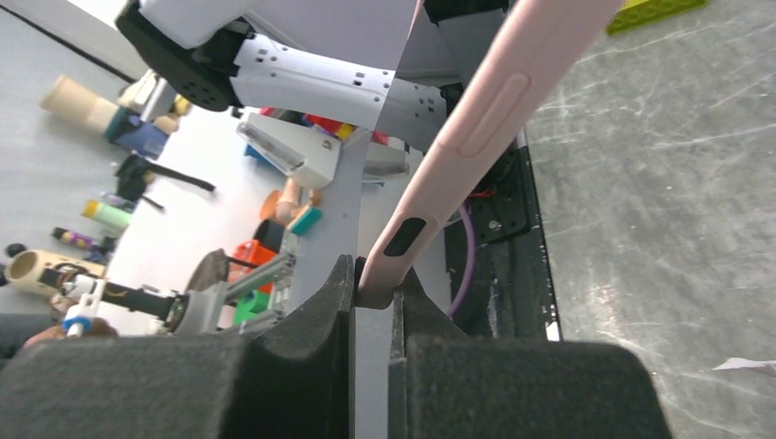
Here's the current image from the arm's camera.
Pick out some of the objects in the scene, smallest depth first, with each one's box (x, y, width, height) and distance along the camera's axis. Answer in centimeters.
green plastic object: [233, 291, 37, 34]; 81.6 cm
beige cylinder: [275, 178, 26, 47]; 86.3 cm
orange plastic container: [228, 241, 48, 53]; 222.3 cm
beige cylinder: [40, 75, 79, 60]; 242.0 cm
black cup: [253, 220, 32, 33]; 250.1 cm
blue plastic object: [103, 107, 65, 52]; 254.8 cm

